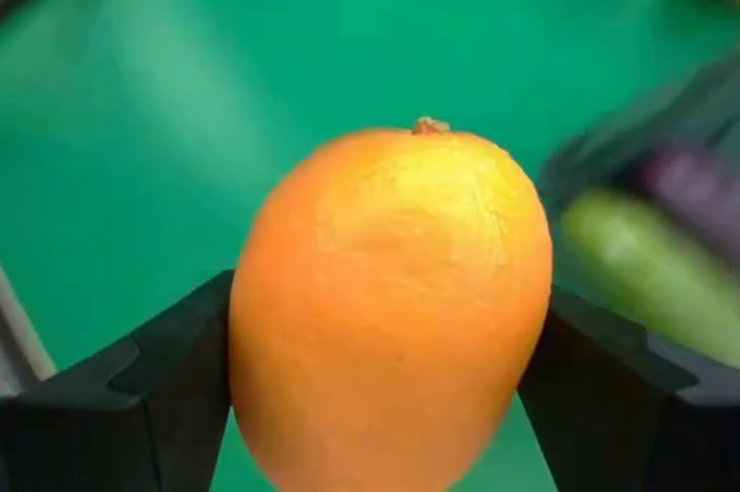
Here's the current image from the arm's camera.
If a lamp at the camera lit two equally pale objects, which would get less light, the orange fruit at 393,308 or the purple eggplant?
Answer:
the purple eggplant
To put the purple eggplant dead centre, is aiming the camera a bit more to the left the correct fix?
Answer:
no
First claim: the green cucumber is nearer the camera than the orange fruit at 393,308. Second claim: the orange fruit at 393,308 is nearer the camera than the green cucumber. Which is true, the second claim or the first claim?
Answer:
the second claim
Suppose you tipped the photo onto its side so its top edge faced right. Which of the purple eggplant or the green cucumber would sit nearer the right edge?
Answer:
the purple eggplant
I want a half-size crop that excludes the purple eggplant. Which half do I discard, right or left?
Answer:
right
